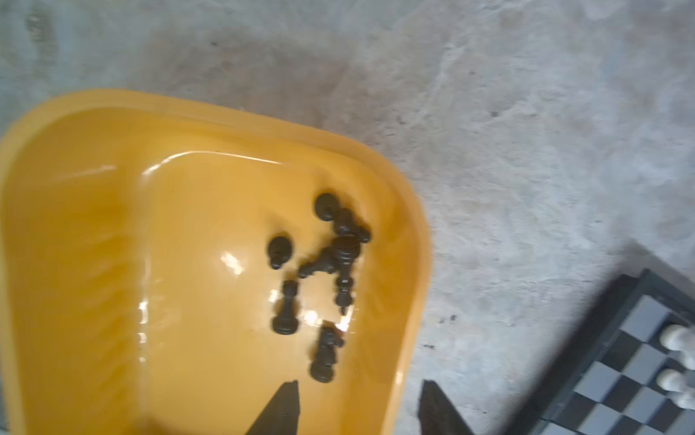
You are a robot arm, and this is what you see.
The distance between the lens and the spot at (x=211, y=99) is 6.3in.
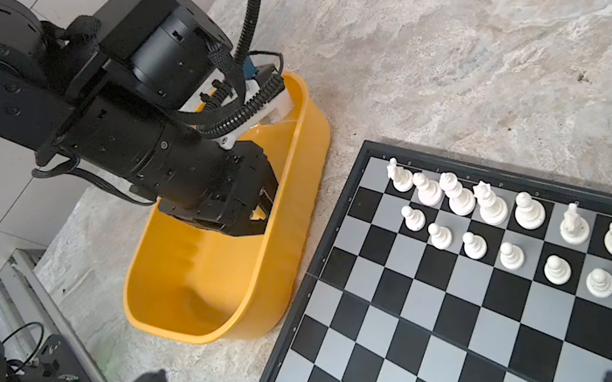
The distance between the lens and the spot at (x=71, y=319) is 24.0in.
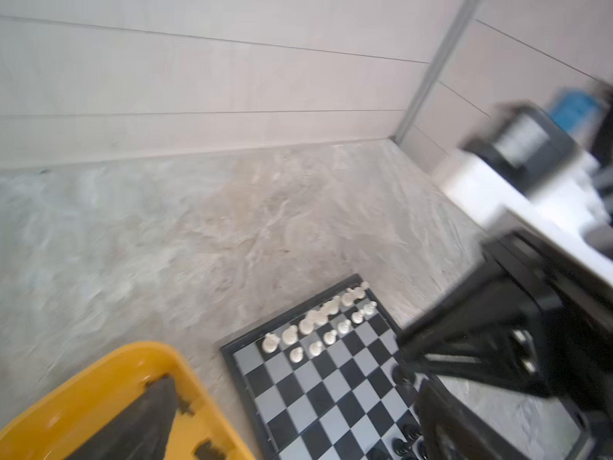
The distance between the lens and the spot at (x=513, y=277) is 5.6in.
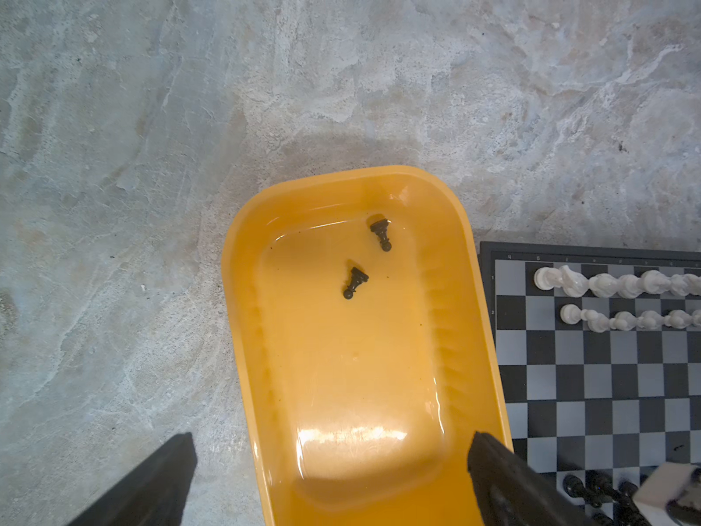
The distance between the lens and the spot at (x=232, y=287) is 6.7in.
